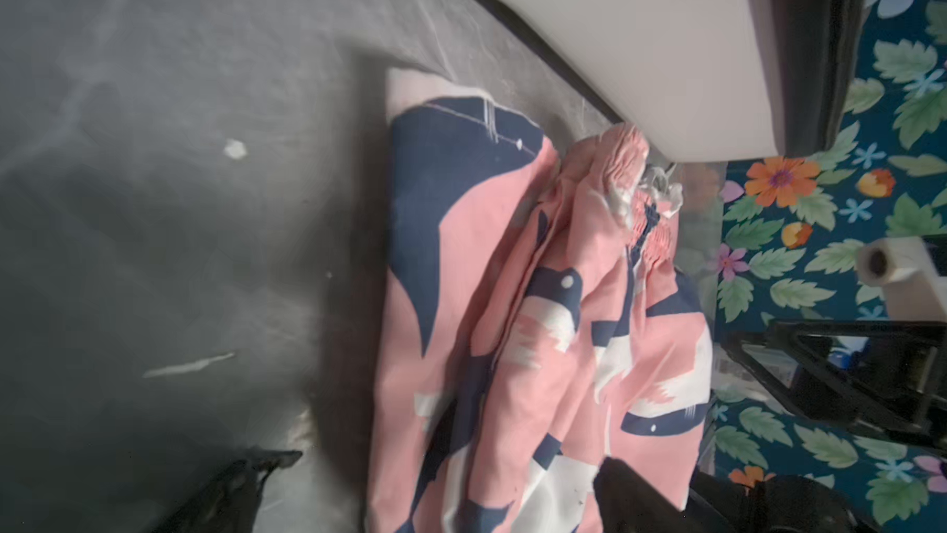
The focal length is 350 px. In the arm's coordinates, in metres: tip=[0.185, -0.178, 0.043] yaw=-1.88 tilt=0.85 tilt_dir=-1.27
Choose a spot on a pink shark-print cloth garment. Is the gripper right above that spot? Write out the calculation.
Pink shark-print cloth garment: pixel (544, 356)
Spot straight below the gripper: (379, 452)
Error right in the picture ≈ 0.050 m
Error up in the picture ≈ 0.025 m
Picture right, in the arm's axes = (cos(yaw), sin(yaw)) = (cos(-1.88), sin(-1.88)) = (-0.304, -0.953)
Picture up, in the arm's axes = (-sin(yaw), cos(yaw)) = (0.953, -0.304)
Move = error right × picture right + error up × picture up = 0.050 × (-0.304, -0.953) + 0.025 × (0.953, -0.304) = (0.009, -0.055) m
Target = tip + move = (0.185, -0.178) + (0.009, -0.055) = (0.194, -0.233) m
Length of the move = √(0.009² + (-0.055)²) = 0.056 m
Lined up (within 0.02 m)? 0.056 ≥ 0.02, so no
